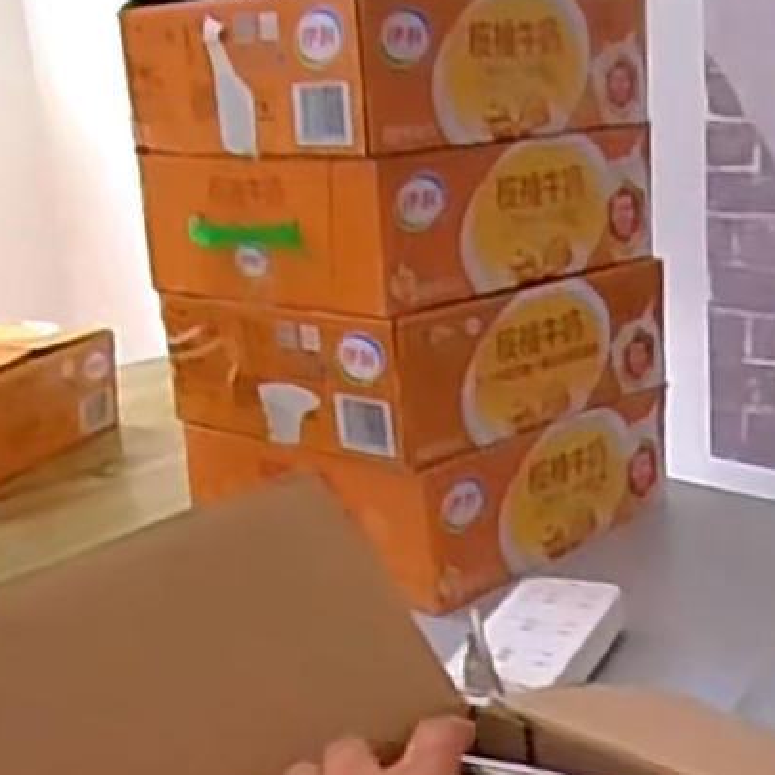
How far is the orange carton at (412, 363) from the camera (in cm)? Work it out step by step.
Opposite edges: (174, 392), (664, 350)
Physical size ~ 40.0 cm
Size in pixels = sqrt((664 - 174)**2 + (392 - 350)**2) = 492 px
Focal length ~ 1370 px
Distance = focal length * physical size / size in pixels = 1370 * 40.0 / 492 = 111.4 cm
